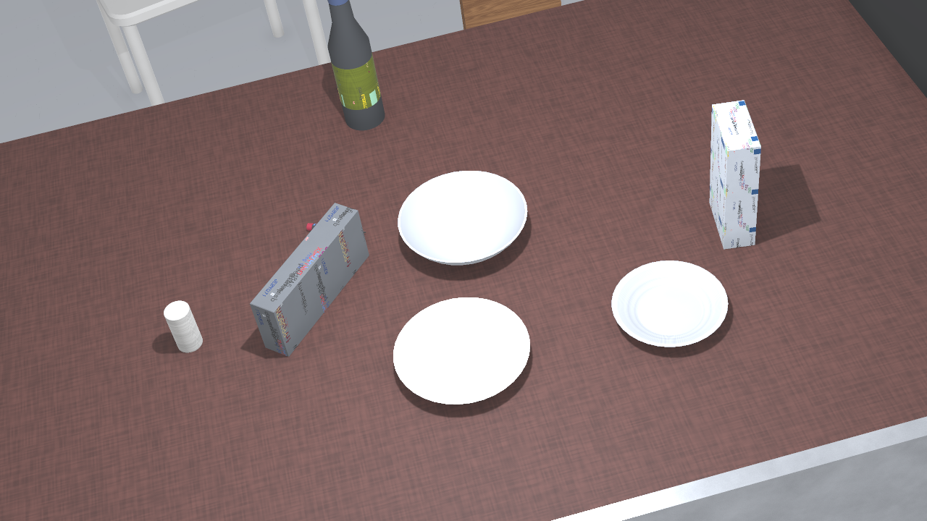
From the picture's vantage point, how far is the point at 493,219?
69.13 inches

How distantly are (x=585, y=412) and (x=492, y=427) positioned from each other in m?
0.111

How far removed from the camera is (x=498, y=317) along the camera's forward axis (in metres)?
1.621

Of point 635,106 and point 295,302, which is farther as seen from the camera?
point 635,106

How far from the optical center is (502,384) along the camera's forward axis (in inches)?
60.77

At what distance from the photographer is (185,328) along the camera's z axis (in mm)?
1631

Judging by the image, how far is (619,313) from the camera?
159.9 cm

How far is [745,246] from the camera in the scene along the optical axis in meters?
1.674

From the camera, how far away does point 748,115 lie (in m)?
1.588

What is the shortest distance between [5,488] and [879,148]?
121.1 cm

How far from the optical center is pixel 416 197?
69.30 inches

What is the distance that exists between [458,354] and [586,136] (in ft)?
1.406

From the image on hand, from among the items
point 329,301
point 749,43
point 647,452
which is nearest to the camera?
point 647,452

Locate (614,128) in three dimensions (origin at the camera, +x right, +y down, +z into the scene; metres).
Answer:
(0.216, -0.189, 1.860)

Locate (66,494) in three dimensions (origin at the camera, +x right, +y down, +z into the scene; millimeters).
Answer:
(-469, 277, 1532)

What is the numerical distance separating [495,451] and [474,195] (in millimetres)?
415

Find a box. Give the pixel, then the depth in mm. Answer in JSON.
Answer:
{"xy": [310, 279], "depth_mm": 1627}

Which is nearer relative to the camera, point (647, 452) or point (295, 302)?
point (647, 452)
